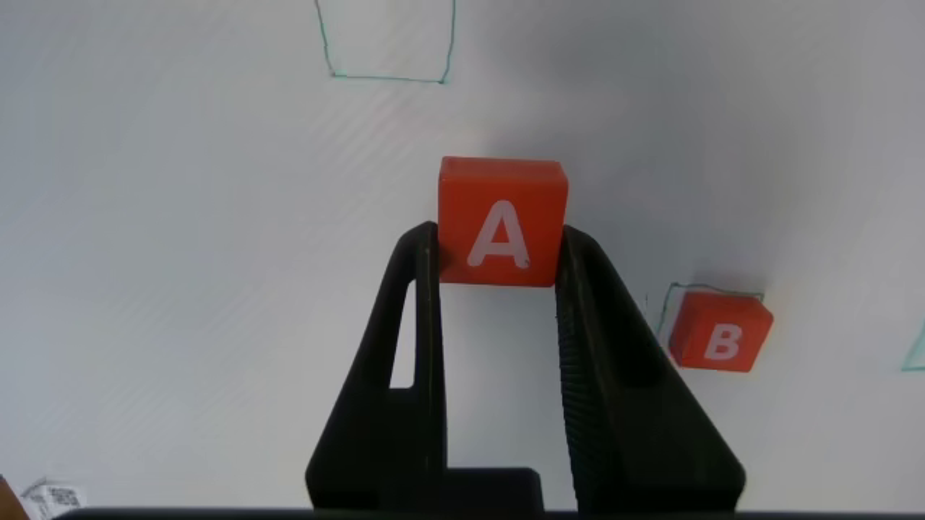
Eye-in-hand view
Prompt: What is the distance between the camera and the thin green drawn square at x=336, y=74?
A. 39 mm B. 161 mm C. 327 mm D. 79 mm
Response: B

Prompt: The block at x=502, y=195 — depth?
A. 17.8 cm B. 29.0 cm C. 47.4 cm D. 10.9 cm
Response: D

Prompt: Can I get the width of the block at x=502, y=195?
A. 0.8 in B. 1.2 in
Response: B

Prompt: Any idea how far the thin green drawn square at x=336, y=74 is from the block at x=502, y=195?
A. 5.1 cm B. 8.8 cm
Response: B

